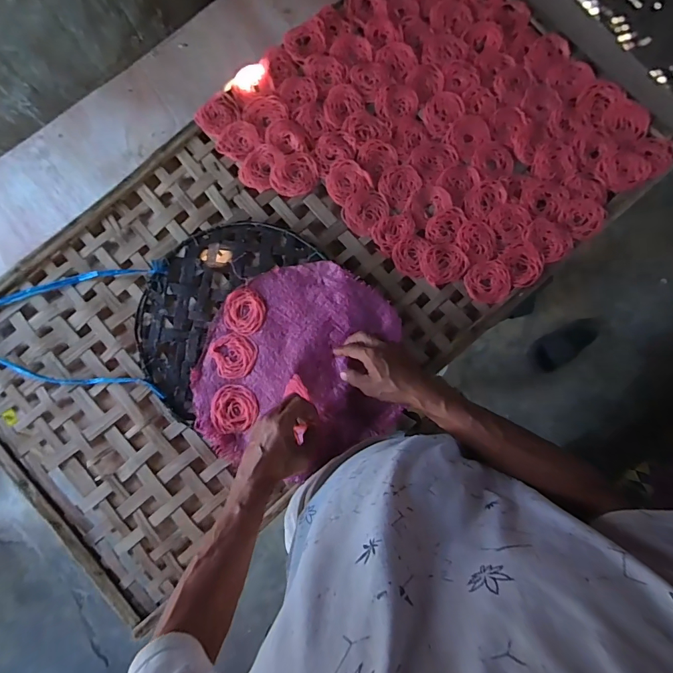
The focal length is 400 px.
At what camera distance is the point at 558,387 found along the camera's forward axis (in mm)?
1250

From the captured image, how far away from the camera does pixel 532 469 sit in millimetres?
415

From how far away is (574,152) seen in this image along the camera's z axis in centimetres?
65.3

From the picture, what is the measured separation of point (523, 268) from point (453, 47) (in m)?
0.402

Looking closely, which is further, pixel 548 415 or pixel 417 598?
pixel 548 415

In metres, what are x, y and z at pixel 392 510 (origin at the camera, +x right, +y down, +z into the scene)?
(0.047, 0.148, 0.336)

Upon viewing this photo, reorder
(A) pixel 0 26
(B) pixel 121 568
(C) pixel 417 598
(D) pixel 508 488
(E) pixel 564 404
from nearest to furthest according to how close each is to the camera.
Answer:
1. (C) pixel 417 598
2. (D) pixel 508 488
3. (B) pixel 121 568
4. (A) pixel 0 26
5. (E) pixel 564 404

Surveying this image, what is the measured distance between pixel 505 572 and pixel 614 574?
0.062 m

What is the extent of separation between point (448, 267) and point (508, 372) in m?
0.800

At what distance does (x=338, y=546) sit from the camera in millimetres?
329

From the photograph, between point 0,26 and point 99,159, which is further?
point 0,26

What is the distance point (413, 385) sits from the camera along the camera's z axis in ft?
1.670

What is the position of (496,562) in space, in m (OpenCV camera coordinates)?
(0.109, 0.154, 0.269)

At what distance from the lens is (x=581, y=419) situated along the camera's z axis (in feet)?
3.958

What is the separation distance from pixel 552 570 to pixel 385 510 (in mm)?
130

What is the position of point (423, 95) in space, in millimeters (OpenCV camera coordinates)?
(149, -411, 676)

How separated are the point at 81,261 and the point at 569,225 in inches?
31.96

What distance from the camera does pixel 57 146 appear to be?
69.5 centimetres

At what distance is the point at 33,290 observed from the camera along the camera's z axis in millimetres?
657

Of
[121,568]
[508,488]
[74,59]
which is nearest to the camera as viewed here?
[508,488]

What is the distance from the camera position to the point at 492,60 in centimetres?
67.1

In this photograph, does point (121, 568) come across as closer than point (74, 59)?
Yes

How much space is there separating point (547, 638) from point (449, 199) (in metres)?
0.600
